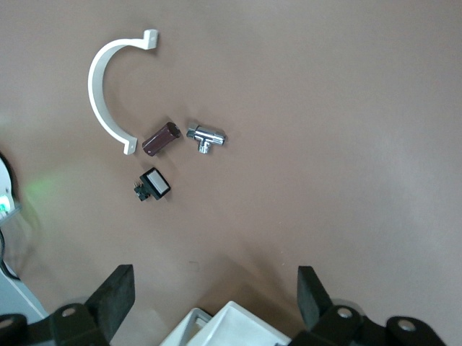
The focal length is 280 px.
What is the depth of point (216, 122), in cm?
43.4
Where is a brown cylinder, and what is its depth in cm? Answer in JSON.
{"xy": [160, 138], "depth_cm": 44.1}
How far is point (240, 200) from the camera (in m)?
0.47
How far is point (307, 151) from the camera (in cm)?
41.5
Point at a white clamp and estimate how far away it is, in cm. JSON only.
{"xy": [99, 87], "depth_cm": 45.7}
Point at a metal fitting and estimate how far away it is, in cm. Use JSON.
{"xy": [206, 135], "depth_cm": 42.6}
